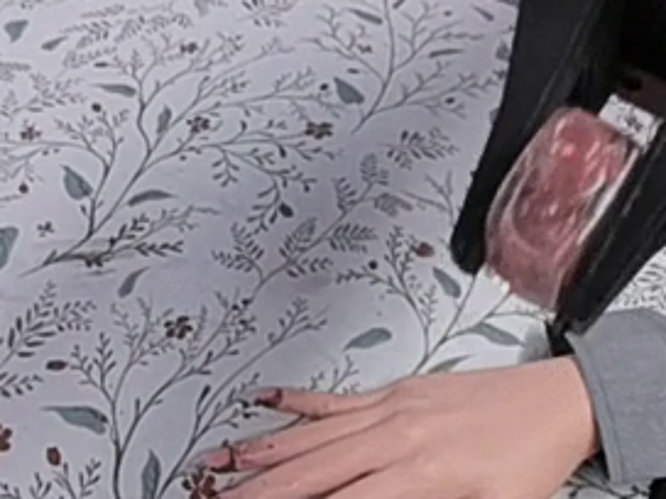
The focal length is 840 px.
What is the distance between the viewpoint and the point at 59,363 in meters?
0.379

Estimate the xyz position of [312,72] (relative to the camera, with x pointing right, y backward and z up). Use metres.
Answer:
(-0.016, -0.574, 0.123)

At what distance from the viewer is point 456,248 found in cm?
17.6

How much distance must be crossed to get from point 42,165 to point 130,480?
0.711 ft

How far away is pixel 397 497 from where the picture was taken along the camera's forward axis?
1.065ft

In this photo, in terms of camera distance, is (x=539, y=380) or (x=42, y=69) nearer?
(x=539, y=380)

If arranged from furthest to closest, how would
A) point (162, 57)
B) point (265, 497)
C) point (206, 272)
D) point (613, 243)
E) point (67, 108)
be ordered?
point (162, 57) → point (67, 108) → point (206, 272) → point (265, 497) → point (613, 243)

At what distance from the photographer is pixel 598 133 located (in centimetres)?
16.1

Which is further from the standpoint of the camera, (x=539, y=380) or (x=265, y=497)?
(x=539, y=380)

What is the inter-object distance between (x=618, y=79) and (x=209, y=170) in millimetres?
329

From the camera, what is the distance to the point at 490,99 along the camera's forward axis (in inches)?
22.80

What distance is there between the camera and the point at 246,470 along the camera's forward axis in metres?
0.340

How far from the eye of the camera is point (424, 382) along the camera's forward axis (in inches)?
14.39

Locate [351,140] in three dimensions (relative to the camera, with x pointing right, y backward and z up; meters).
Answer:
(0.011, -0.524, 0.069)

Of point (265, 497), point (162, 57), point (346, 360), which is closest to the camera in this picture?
point (265, 497)

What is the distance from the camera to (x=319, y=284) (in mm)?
433

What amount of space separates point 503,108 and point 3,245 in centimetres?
33.2

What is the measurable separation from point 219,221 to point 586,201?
32.1cm

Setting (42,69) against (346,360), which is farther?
(42,69)

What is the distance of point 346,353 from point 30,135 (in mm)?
246

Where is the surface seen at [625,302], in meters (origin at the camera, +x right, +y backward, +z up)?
(0.165, -0.453, -0.028)

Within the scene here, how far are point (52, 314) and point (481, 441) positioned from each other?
21.6 cm

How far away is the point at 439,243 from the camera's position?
0.467 metres
